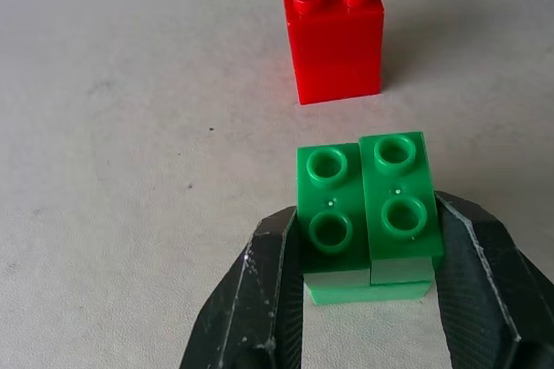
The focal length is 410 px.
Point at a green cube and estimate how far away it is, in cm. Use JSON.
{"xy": [405, 241], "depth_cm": 9.1}
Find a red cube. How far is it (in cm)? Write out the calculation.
Position in the image: (334, 7)
Edges: (288, 32), (382, 19)
Span in the image = sqrt((382 - 288)^2 + (32 - 19)^2) = 95 px
Physical span ≈ 3.0 cm
Distance from the camera = focal length * physical span / span in the image = 410 * 3.0 / 95 = 12.9 cm
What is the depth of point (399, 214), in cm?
9.3
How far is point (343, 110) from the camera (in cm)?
15.3
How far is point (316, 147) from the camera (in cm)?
10.5
